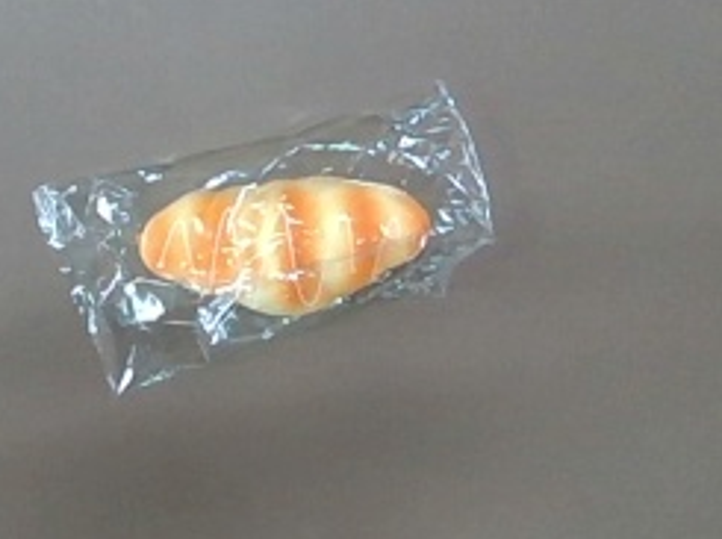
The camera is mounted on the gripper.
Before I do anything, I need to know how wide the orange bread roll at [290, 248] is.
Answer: It measures about 5.8 centimetres.
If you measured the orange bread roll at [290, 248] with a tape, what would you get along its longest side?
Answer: Roughly 12.5 centimetres at its longest.
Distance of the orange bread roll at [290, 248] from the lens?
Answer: Depth: 49.4 centimetres.
